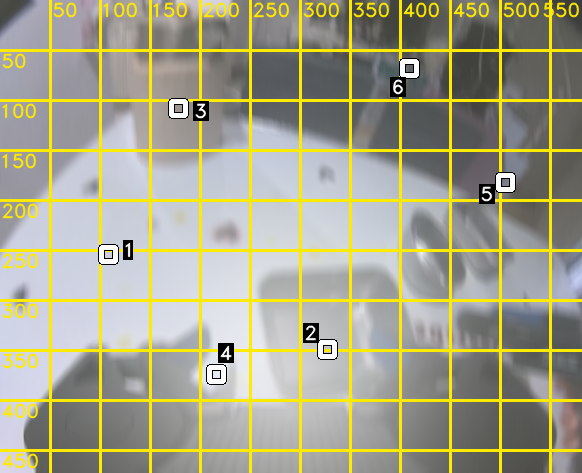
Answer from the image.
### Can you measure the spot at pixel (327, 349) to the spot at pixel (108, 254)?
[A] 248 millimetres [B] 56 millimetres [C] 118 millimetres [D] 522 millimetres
A

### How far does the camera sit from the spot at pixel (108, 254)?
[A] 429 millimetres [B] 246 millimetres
B

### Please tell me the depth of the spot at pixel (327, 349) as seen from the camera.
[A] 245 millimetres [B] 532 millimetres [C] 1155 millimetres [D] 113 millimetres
A

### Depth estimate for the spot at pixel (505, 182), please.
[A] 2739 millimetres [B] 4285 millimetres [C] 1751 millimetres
C

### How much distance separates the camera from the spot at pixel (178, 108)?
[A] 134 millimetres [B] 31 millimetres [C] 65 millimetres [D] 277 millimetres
D

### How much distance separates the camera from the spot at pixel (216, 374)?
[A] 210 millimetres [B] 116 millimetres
A

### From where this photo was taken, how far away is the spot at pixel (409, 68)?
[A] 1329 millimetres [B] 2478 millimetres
A

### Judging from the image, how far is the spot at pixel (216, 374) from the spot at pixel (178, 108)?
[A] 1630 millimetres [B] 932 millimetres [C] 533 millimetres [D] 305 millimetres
D

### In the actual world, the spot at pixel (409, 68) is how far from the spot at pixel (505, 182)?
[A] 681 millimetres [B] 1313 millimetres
B

